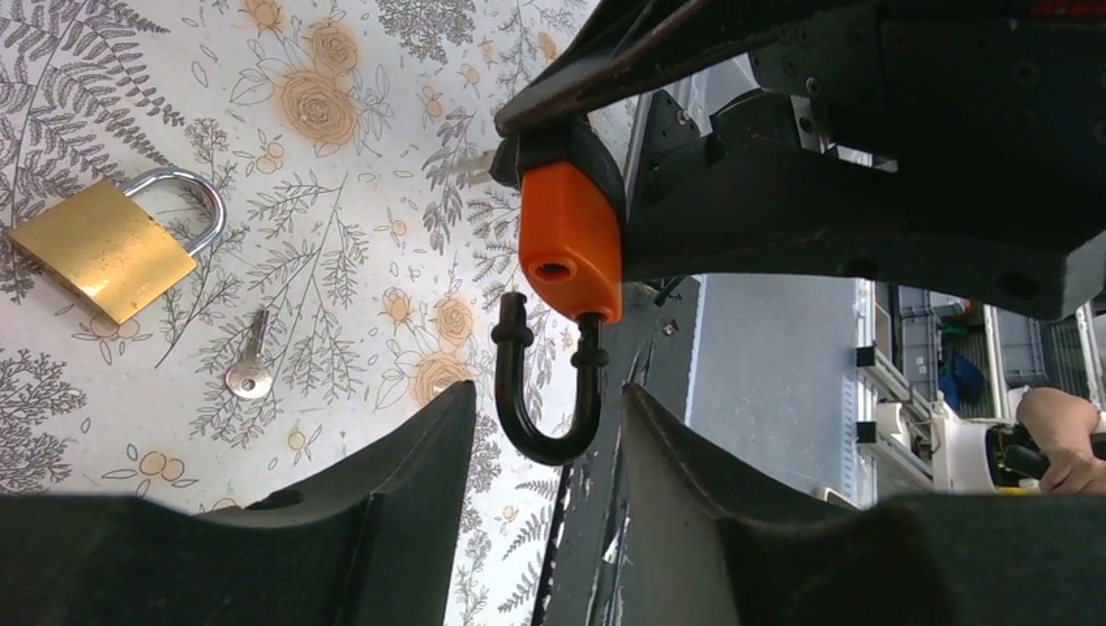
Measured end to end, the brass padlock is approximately 7 cm.
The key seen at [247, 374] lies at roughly 26 cm from the camera.
